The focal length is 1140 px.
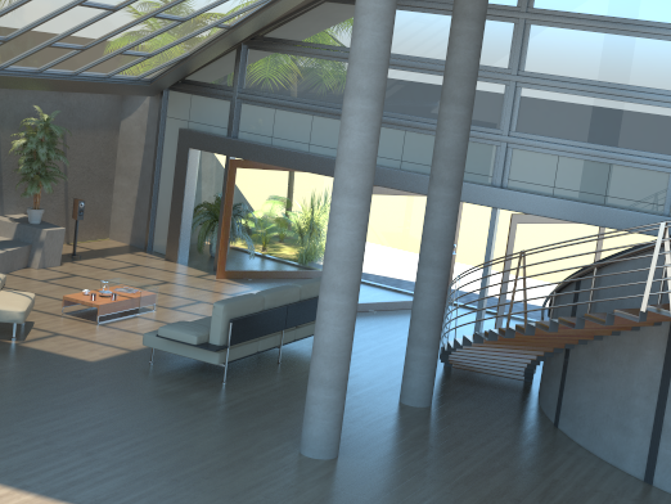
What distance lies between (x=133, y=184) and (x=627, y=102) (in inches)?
366

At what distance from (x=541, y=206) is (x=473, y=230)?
41.5ft

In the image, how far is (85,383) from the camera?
12508 mm

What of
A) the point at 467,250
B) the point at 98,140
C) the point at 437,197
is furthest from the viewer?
the point at 467,250

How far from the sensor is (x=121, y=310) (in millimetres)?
15473

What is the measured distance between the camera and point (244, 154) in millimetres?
18596

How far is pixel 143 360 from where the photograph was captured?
44.7 feet

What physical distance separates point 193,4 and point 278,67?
102 inches

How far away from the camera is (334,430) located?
10986 millimetres

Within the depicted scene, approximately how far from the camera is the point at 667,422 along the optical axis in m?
11.1

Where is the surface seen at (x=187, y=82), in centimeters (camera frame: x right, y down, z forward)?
(-253, -290, 1974)

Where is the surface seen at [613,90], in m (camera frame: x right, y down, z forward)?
(3.87, -2.24, 15.57)

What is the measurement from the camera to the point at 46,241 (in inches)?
707

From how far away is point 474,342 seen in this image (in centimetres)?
1211

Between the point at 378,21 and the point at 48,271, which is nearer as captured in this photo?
the point at 378,21

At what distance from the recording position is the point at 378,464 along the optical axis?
36.2 ft

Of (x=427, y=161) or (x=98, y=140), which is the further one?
(x=98, y=140)

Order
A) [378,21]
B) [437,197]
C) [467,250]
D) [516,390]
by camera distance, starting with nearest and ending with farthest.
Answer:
[378,21]
[437,197]
[516,390]
[467,250]

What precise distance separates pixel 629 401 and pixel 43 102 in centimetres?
1147

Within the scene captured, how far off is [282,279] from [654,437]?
30.3 ft

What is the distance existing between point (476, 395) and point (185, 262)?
7559 mm

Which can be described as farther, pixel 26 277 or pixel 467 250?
pixel 467 250

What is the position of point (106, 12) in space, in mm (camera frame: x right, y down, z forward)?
(-3027, -3180, 15345)
